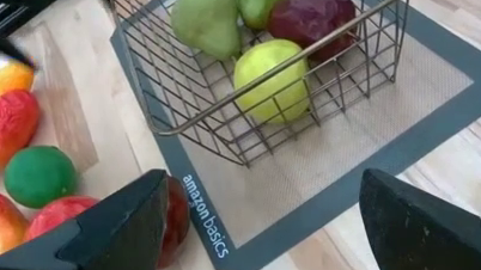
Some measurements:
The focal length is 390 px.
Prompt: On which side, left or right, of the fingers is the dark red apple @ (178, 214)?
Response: Left

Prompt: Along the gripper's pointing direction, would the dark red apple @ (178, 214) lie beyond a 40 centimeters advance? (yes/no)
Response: No

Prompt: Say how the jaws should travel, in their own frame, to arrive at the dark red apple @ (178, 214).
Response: Left by 5.5 centimeters, down by 12.4 centimeters and forward by 17.5 centimeters

